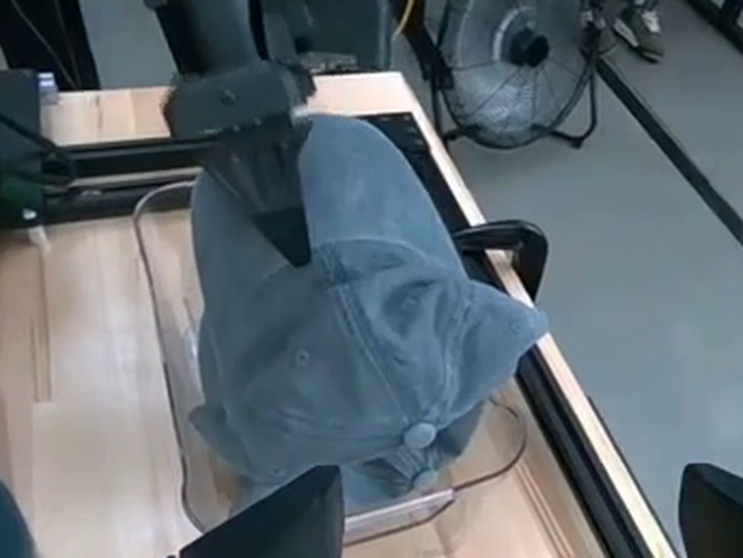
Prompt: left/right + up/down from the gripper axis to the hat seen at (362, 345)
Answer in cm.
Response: Move the gripper 5.8 centimeters to the left and 5.2 centimeters down.

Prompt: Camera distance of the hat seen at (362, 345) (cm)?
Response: I'd say 34.3 centimeters.

